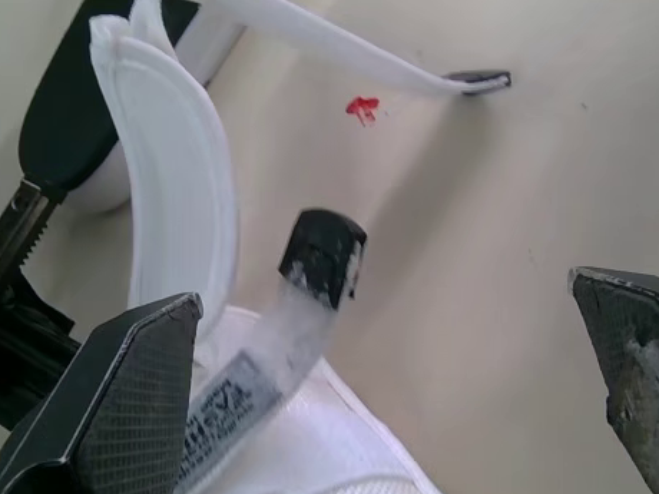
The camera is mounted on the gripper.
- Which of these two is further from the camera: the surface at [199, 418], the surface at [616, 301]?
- The surface at [199, 418].
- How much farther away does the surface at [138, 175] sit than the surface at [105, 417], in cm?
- 8.9 cm.
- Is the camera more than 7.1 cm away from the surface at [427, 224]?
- Yes.
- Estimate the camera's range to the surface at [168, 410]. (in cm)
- 8.4 cm.
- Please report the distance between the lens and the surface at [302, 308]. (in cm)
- 13.9 cm.
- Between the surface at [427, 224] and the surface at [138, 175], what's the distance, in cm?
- 8.2 cm.
